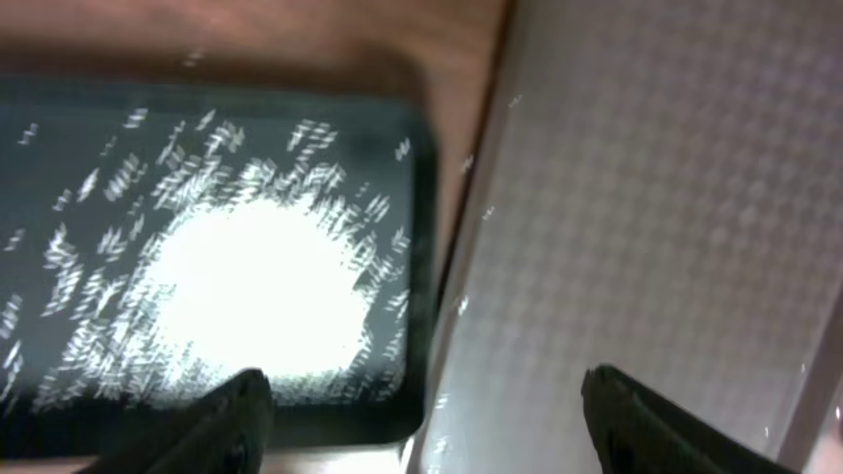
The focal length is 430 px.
Operator: Say whether the arm needs to shift left or right to align with the black tray at pixel x=81, y=125.
Robot: Left
Operator: Give the along-axis distance from the fingertip plane to the black tray at pixel x=81, y=125.
Robot: 15.2 cm
Operator: Vertically, in the tool's frame, how far is it from the tool tip's line to the black tray at pixel x=81, y=125?
Robot: Up by 2.8 cm
